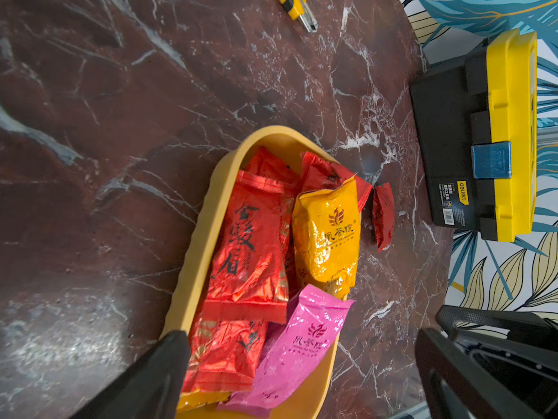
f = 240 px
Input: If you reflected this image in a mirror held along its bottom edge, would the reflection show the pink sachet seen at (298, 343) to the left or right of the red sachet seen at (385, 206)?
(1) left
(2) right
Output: (1)
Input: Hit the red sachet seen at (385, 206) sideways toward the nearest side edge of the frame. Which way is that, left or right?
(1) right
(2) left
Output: (1)
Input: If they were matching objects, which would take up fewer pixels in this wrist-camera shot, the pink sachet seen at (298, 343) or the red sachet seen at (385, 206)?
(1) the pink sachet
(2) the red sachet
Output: (2)
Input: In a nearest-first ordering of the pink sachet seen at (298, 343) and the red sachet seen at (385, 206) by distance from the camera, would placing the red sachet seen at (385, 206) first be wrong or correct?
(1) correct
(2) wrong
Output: (2)
